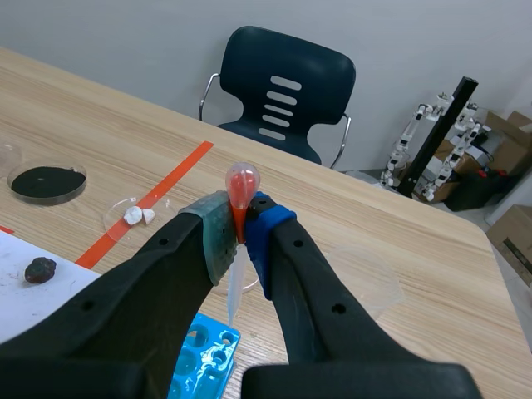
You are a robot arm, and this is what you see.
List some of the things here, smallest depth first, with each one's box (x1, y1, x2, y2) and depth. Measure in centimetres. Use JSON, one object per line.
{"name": "blue plastic tray", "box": [167, 313, 240, 399], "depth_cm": 23.6}
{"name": "white paper sheet", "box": [0, 231, 99, 343], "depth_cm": 30.5}
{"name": "dark brown stone", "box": [25, 257, 57, 283], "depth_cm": 32.0}
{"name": "clear petri dish", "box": [326, 246, 404, 319], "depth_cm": 33.1}
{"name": "clear petri dish", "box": [103, 195, 179, 249], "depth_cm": 40.1}
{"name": "white chunk", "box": [123, 206, 143, 225], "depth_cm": 40.4}
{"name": "white chunk", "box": [142, 209, 155, 225], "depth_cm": 41.5}
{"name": "petri dish with black powder", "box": [7, 159, 86, 205], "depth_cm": 42.1}
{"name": "clear petri dish", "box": [0, 141, 22, 179], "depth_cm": 45.4}
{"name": "dark blue chair", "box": [199, 27, 356, 168], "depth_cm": 111.0}
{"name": "cardboard box", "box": [486, 205, 532, 286], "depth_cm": 171.1}
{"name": "cardboard box", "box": [485, 111, 532, 175], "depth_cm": 186.3}

